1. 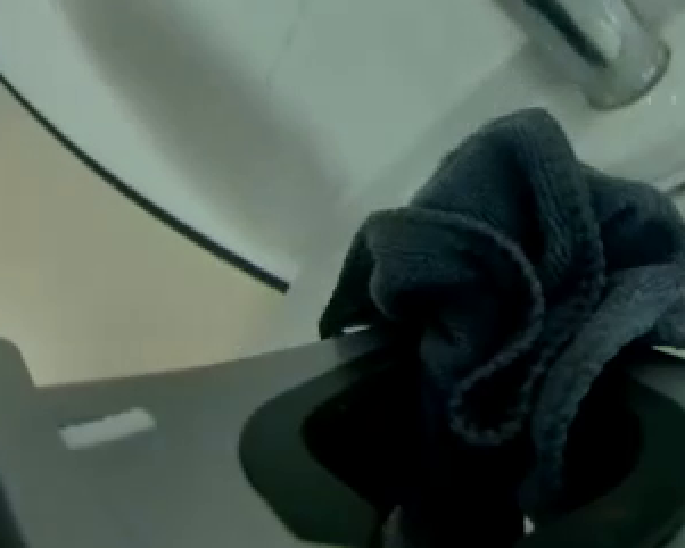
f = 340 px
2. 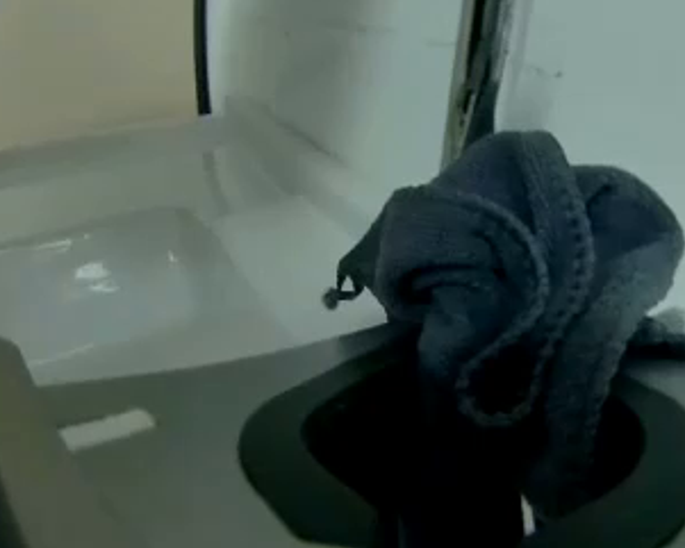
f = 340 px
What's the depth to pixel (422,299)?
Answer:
Estimated at 9.0 centimeters.
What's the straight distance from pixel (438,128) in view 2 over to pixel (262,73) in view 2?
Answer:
~33.7 centimeters
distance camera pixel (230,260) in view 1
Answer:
It's 81.7 centimeters away.
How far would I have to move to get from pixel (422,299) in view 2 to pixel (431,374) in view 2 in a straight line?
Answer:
approx 1.9 centimeters
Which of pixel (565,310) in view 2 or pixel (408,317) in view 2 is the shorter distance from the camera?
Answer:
Pixel (565,310) in view 2 is nearer.
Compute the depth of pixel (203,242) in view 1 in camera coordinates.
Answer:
Maybe 81.7 centimeters.
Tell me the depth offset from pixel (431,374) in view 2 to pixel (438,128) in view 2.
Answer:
It's 13.2 centimeters farther away.
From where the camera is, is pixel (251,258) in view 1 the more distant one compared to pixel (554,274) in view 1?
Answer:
yes
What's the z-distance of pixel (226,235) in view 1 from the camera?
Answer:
Roughly 76.4 centimeters.
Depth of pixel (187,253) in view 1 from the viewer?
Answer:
Close to 80.3 centimeters.
